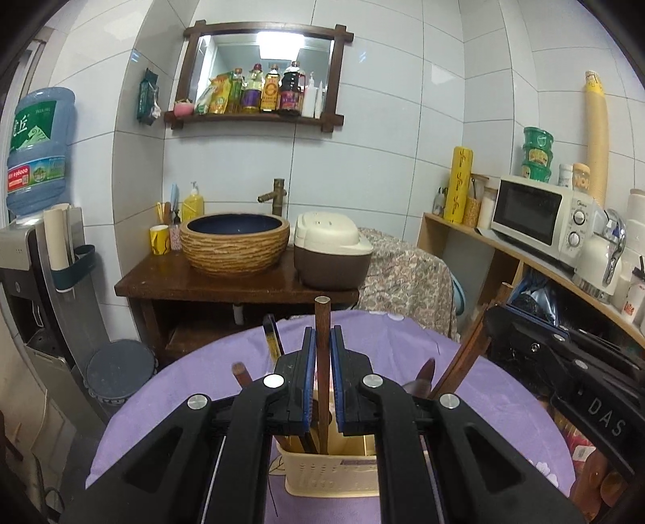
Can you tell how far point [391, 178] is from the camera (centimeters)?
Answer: Around 109.3 centimeters.
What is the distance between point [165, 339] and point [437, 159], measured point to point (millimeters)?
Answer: About 1468 millimeters.
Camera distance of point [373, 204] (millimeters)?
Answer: 1132 millimeters or so.
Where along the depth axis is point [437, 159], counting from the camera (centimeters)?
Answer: Point [437, 159] sits about 108.9 centimeters away.
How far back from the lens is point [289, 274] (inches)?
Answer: 31.0 inches.
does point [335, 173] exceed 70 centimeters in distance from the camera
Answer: Yep
